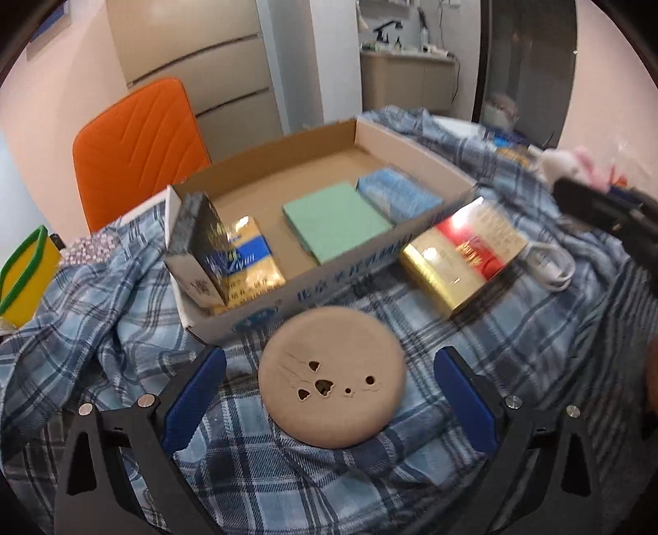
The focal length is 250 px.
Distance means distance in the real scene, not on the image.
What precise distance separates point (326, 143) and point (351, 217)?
0.448ft

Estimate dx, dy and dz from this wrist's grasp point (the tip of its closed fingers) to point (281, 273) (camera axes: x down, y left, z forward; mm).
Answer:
(-35, 30, 33)

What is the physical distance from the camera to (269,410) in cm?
11.6

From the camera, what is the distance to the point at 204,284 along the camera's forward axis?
0.131 metres

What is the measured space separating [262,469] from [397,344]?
0.353 ft

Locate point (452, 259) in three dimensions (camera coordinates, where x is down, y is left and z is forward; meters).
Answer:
(-0.010, -0.081, 0.150)

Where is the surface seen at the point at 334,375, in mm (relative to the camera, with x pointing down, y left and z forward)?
(53, -4, 125)

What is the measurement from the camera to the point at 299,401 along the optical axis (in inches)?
4.57

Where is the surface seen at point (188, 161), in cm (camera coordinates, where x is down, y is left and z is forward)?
(-23.1, 28.5, 42.3)

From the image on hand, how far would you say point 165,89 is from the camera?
325mm

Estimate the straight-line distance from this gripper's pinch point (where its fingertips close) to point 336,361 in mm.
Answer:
13

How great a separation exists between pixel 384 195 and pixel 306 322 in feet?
0.420

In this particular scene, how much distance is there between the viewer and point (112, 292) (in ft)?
0.571

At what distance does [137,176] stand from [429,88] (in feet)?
5.306

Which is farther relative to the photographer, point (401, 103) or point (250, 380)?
point (401, 103)

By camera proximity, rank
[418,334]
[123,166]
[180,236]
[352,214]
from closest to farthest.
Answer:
1. [180,236]
2. [418,334]
3. [352,214]
4. [123,166]

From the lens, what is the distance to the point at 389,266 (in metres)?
0.178

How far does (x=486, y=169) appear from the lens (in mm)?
230

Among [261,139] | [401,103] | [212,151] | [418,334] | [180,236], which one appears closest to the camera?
[180,236]

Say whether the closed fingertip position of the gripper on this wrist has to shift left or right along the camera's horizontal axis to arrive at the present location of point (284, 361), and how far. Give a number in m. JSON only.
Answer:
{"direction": "left", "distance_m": 0.023}

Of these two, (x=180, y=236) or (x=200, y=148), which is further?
(x=200, y=148)

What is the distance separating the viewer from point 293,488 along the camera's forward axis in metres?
0.100

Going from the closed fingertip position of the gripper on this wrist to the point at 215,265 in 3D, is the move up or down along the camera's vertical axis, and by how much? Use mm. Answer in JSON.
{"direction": "up", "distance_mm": 40}

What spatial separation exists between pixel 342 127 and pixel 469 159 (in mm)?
158

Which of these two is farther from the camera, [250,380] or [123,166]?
[123,166]

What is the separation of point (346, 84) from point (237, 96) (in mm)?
553

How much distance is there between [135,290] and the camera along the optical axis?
0.192m
